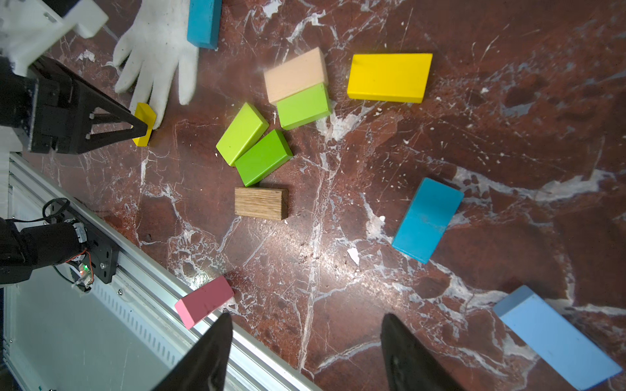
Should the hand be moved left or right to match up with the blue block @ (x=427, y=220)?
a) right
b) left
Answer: a) right
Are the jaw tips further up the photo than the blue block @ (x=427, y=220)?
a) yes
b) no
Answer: b) no
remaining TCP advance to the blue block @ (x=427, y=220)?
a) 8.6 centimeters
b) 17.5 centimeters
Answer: a) 8.6 centimeters
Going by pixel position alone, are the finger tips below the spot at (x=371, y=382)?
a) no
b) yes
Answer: a) no
